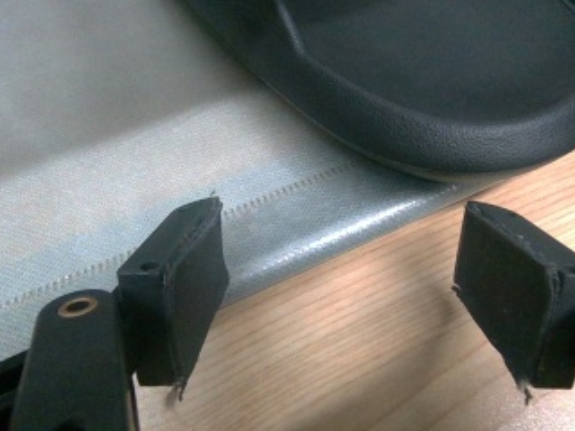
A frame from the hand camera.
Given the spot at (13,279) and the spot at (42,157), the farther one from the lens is the spot at (42,157).
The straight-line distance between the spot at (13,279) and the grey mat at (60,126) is 66 millimetres.
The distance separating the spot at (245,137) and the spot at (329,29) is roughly 48 millimetres.
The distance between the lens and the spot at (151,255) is 74 millimetres.
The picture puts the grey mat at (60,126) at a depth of 159 millimetres.
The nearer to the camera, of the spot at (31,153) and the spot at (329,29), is the spot at (329,29).
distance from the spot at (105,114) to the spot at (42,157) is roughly 29 millimetres
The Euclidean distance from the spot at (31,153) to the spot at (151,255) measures 111 millimetres.
